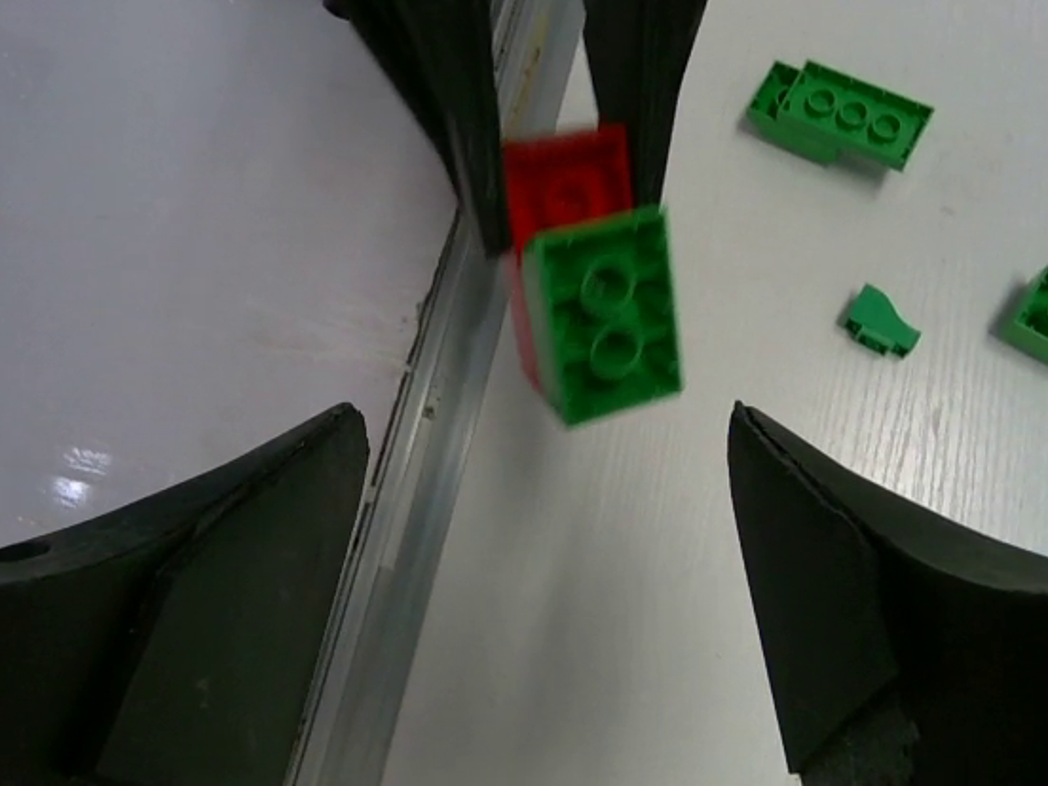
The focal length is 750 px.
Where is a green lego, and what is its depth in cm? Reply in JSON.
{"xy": [597, 278], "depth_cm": 16.9}
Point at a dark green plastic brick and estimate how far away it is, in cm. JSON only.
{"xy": [874, 122], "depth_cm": 34.2}
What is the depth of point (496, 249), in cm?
17.7
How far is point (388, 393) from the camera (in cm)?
37.9
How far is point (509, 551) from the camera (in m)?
0.349
